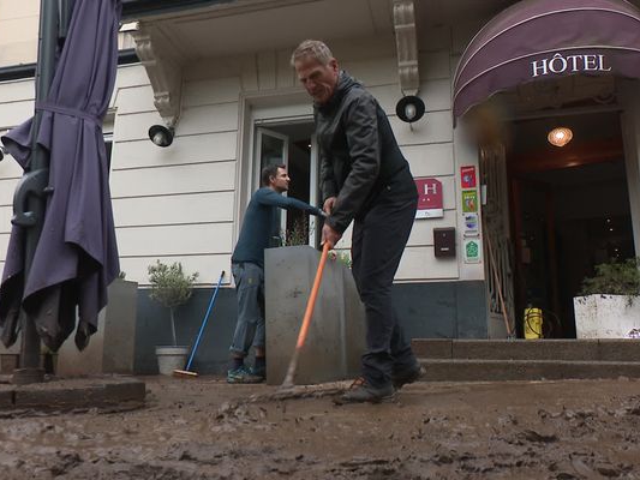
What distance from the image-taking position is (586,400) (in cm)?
296

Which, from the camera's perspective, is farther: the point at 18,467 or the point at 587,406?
the point at 587,406

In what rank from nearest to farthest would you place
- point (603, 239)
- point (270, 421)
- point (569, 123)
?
point (270, 421) < point (569, 123) < point (603, 239)

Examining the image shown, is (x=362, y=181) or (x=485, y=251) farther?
(x=485, y=251)

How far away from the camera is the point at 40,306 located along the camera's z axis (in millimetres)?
3233

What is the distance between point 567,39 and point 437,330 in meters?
3.05

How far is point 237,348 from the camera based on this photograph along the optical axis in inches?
203

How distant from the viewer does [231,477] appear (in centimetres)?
175

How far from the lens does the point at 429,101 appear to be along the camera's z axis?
668cm

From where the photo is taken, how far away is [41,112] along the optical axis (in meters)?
3.50

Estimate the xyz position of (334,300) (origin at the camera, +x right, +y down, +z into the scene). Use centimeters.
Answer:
(11, 47, 457)

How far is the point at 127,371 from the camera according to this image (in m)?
5.81

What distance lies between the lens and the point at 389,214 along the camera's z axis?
311cm

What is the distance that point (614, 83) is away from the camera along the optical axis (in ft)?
20.9

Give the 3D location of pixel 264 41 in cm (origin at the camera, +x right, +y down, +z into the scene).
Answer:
(-68, -244, 716)

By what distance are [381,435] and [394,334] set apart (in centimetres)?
99

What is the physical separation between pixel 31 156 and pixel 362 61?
14.7ft

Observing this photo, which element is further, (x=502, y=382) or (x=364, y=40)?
(x=364, y=40)

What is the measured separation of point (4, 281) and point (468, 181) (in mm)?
4626

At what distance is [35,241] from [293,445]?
6.94 ft

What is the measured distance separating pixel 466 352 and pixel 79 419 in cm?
323

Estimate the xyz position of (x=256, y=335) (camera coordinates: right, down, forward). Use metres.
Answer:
(-0.58, 0.87, 5.33)

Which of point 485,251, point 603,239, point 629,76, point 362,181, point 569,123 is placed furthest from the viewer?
point 603,239
